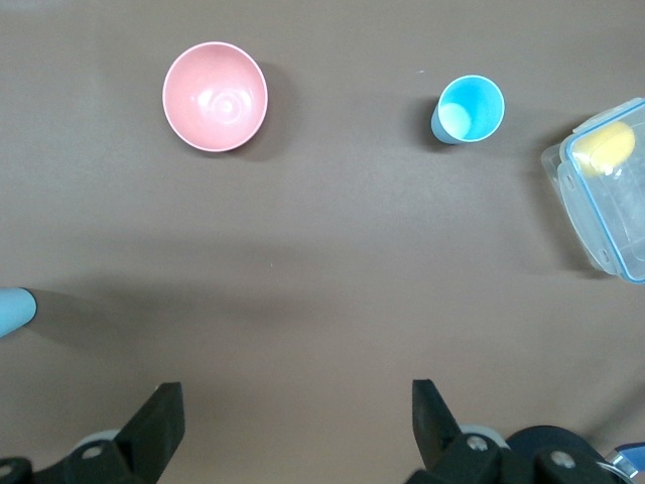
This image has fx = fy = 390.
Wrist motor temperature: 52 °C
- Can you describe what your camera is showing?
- A pink bowl, two blue cups and a clear lidded container with a yellow object inside sit on a greyish-brown surface, with black gripper parts along the bottom edge.
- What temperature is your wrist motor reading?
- My wrist motor is reading 52 °C.
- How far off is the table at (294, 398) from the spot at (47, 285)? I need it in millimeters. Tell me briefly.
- Roughly 404 mm in a straight line.
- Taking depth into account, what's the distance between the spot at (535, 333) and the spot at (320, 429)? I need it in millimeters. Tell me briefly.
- It comes to 342 mm.
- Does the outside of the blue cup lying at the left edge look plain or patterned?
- Plain
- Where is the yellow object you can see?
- Inside the clear plastic container
